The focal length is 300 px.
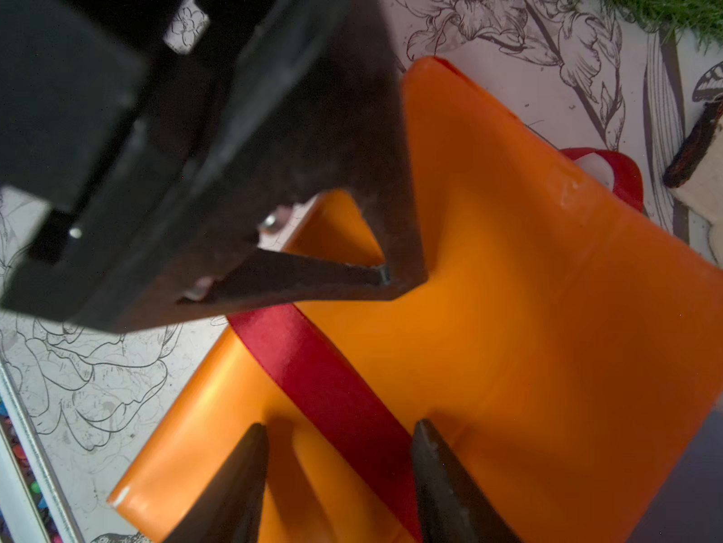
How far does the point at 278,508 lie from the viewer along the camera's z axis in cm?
9.5

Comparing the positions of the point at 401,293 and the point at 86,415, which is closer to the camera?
the point at 401,293

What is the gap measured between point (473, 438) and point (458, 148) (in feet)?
0.280

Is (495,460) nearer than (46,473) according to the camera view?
Yes

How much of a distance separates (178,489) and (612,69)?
328 millimetres

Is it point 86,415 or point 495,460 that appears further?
point 86,415

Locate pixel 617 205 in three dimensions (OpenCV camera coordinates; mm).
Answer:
(82, -20, 104)

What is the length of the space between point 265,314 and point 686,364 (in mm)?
132

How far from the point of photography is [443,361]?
9.8 cm

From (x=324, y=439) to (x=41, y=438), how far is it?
23.8 centimetres

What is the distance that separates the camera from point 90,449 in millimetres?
197

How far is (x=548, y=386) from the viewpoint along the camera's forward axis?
0.100m

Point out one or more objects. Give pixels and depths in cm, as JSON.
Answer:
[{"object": "orange box", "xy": [547, 329], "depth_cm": 10.0}, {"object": "red ribbon", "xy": [318, 376], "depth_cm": 9.5}]

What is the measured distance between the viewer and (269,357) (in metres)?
0.094

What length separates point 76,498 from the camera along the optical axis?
196 mm

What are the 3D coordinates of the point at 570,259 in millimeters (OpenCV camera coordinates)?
(66, -4, 102)

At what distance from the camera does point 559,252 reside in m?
0.101

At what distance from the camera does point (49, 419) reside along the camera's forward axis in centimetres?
19.6
